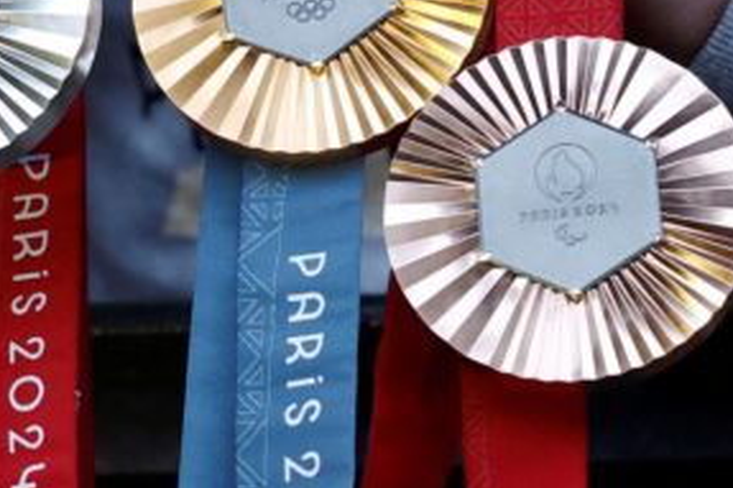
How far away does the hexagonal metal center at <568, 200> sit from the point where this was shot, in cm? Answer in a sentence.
The camera is 74.5 cm from the hexagonal metal center at <568, 200>.
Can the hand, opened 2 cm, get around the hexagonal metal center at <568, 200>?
Nope.
